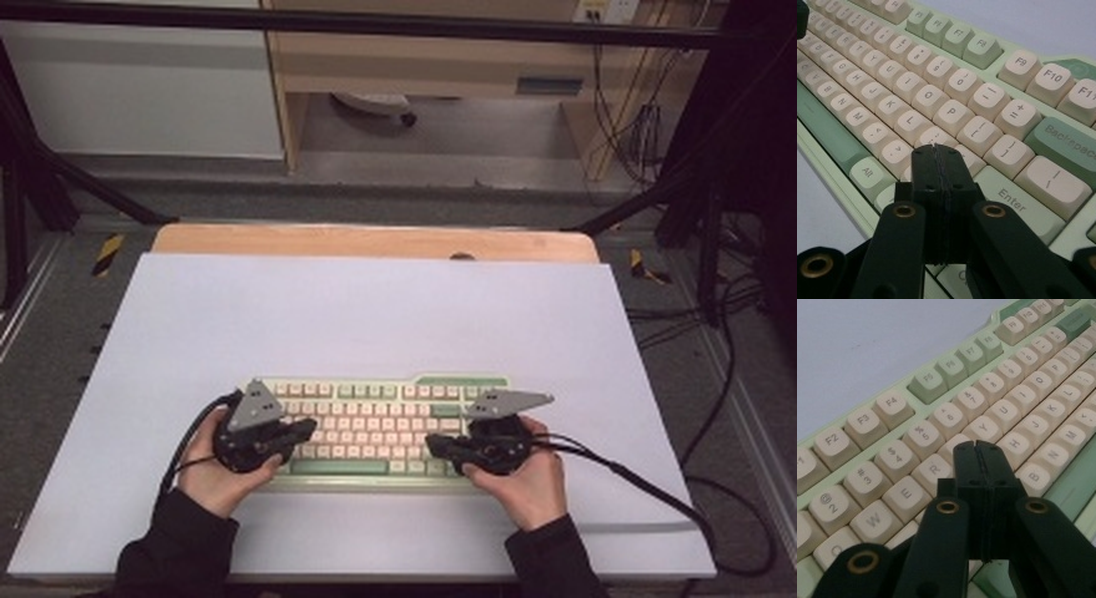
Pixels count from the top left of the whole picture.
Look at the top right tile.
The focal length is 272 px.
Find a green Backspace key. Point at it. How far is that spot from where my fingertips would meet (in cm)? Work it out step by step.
Where the fingertips would meet: at (931, 164), depth ~ 11.2 cm
Green Backspace key: at (1076, 150), depth ~ 11.9 cm
Ahead = object depth - fingertip depth = 11.9 - 11.2 = 0.7 cm
Right of the fingertips ~ 6.5 cm
Down from the fingertips ~ -0.6 cm
Distance = sqrt(ahead**2 + right**2 + down**2) = sqrt(0.7**2 + 6.5**2 + (-0.6)**2) = 6.6 cm
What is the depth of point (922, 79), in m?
0.168
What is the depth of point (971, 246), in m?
0.069
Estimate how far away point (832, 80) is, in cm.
19.2
